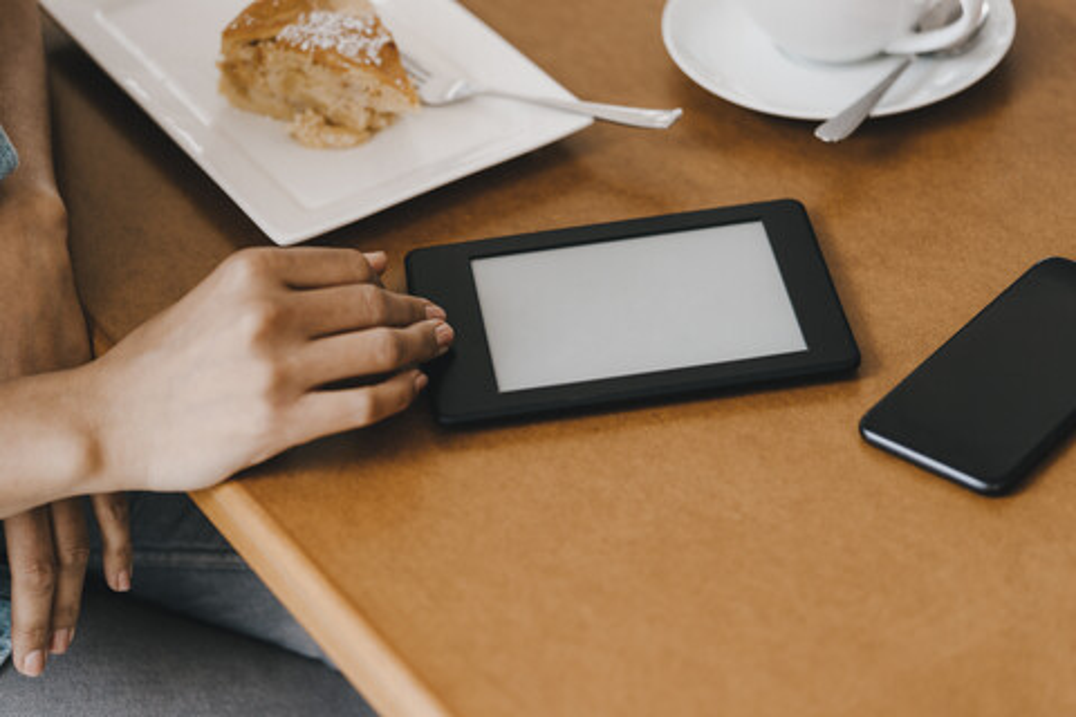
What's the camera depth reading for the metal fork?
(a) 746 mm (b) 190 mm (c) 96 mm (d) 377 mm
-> a
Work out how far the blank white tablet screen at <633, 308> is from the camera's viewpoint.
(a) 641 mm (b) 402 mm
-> a
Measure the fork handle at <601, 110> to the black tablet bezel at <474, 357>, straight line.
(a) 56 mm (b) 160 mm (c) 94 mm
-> b
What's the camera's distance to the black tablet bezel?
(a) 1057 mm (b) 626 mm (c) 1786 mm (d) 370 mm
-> b
